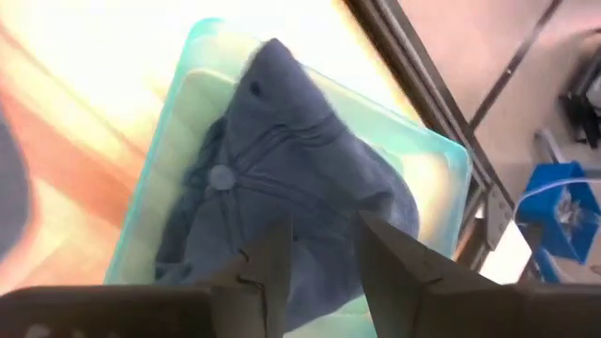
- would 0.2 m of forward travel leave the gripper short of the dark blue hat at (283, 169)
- no
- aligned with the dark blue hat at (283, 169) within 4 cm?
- yes
